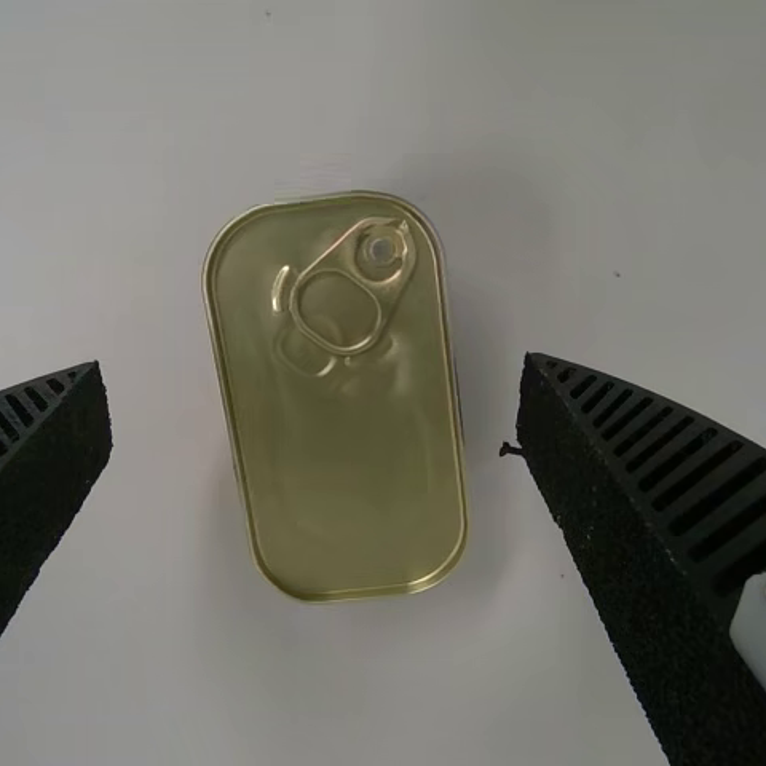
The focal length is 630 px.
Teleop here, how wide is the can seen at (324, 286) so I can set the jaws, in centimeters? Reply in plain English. To grasp the can seen at (324, 286), the gripper must open about 6 centimeters.
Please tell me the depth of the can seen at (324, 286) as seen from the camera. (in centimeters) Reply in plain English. In camera coordinates, the can seen at (324, 286) has a depth of 15 centimeters.
